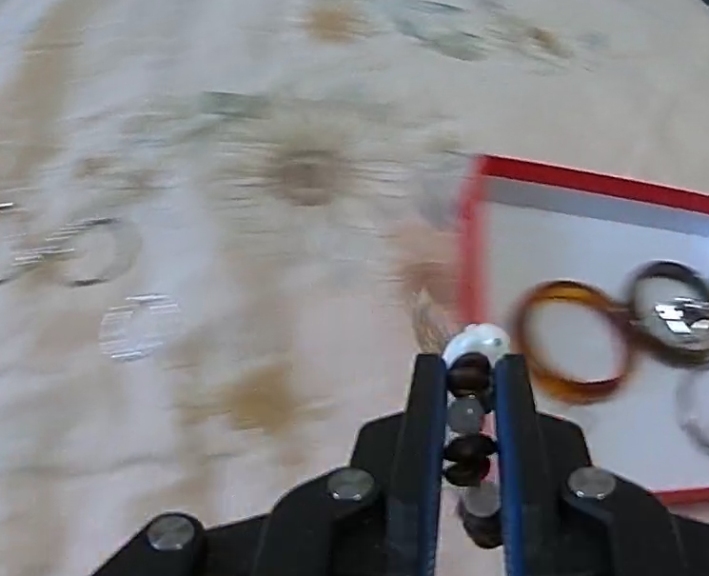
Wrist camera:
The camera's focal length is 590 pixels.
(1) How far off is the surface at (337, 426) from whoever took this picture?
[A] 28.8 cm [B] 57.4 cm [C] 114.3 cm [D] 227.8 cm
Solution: A
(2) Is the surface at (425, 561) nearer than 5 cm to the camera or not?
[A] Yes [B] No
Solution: B
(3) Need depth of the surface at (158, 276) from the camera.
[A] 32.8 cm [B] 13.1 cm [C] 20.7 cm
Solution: A
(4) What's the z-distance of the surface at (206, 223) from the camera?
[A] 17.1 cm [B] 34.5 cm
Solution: B
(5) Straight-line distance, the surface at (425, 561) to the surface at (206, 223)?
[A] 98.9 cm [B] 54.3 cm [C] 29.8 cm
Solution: C
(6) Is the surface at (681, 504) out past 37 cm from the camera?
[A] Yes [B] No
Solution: B
